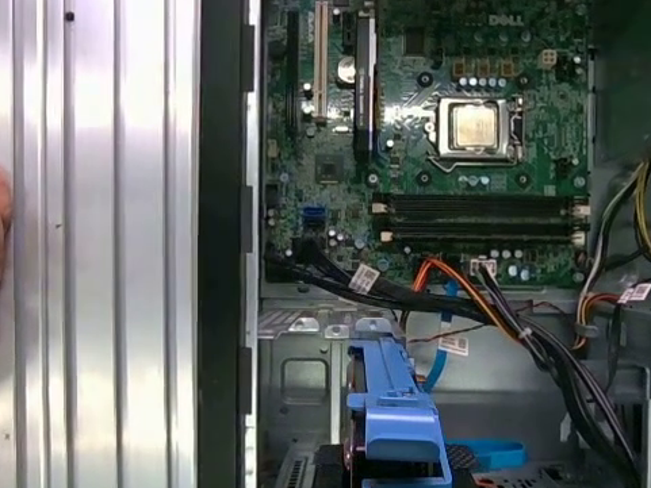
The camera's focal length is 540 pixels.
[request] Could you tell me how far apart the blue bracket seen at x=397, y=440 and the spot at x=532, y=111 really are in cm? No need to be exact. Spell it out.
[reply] Thirty-four centimetres.
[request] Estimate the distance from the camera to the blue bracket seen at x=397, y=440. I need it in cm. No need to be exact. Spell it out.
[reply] Thirteen centimetres.
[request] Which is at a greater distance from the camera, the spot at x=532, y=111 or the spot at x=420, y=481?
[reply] The spot at x=532, y=111.
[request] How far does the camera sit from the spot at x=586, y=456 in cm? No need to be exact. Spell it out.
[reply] Thirty-nine centimetres.
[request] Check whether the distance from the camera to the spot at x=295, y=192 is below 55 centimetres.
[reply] Yes.
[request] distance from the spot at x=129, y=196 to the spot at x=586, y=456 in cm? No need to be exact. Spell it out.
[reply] Forty-one centimetres.
